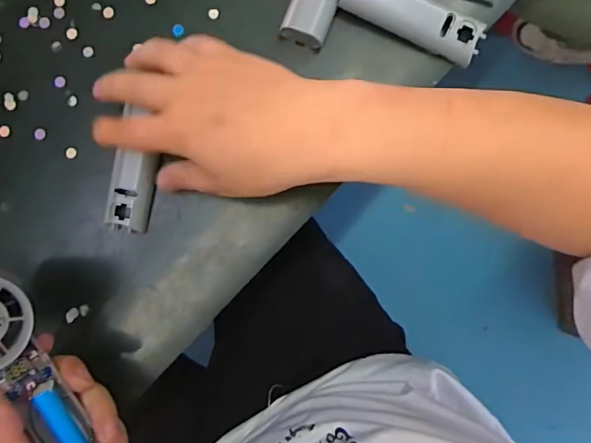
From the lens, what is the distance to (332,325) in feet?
2.09

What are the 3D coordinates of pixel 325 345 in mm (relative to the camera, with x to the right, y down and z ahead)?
(36, 157, 638)

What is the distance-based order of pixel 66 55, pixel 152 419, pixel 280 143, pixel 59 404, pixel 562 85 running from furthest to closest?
1. pixel 562 85
2. pixel 152 419
3. pixel 66 55
4. pixel 59 404
5. pixel 280 143

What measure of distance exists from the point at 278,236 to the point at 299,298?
0.878ft

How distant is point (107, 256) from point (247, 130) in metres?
0.17

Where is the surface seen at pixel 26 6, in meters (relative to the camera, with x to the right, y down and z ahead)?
(-0.212, -0.170, 0.363)

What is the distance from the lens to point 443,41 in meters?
0.36

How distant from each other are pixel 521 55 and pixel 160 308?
0.99 m

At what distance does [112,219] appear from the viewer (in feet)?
1.15

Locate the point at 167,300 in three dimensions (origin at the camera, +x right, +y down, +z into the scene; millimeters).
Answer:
(-98, 60, 368)

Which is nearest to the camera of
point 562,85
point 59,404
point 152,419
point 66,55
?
point 59,404

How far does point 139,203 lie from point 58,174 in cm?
7.2

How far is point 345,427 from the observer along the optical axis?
42.4 cm

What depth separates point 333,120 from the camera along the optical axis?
0.28 meters

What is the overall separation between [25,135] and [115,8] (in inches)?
4.82

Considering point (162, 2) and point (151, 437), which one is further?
point (151, 437)

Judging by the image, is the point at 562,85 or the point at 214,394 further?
the point at 562,85

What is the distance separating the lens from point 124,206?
0.35 meters

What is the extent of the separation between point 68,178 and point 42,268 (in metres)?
0.07

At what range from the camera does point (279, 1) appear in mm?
369

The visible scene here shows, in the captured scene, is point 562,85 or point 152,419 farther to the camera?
point 562,85

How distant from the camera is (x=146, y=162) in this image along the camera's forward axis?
1.163 ft

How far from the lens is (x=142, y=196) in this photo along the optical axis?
35.7cm
